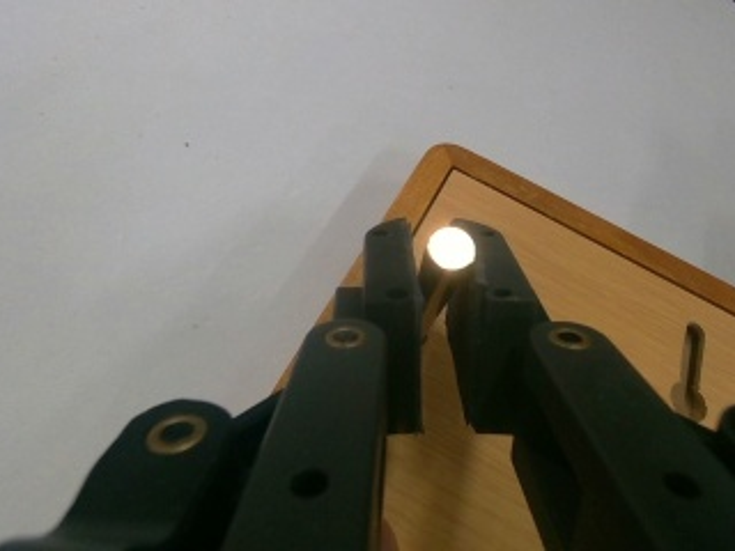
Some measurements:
Q: Could you check if the thin metal pin located at [449, 251] is closer to the camera than 20 centimeters? Reply YES or NO.
A: YES
Q: Which one's further back, the surface at [483, 161] or the surface at [598, 324]?
A: the surface at [483, 161]
Q: Estimate how far from the lens the surface at [724, 306] is.
A: 12.5 centimeters
Q: What distance is the surface at [687, 299] from the camera at?
A: 12.4 centimeters
Q: What is the depth value of the surface at [178, 315]?
A: 12.3 centimeters
Q: Kindly provide the distance between the surface at [687, 299] and the thin metal pin located at [449, 251].
A: 7.6 centimeters
